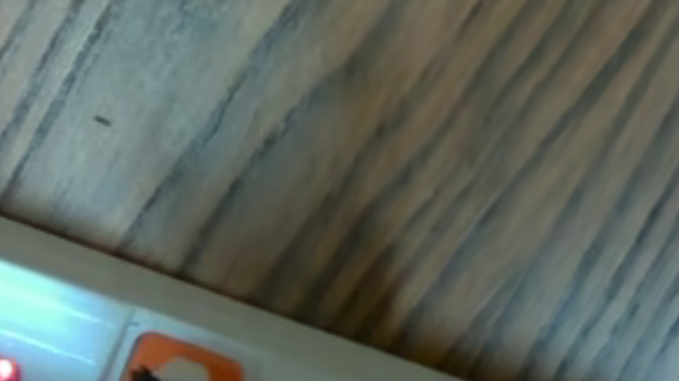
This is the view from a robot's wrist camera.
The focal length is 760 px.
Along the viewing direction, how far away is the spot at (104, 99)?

Approximately 4.8 inches

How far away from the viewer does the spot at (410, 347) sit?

Approximately 5.0 inches

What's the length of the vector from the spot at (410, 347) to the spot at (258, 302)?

Approximately 1.0 inches

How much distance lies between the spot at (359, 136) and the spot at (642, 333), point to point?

Approximately 2.3 inches

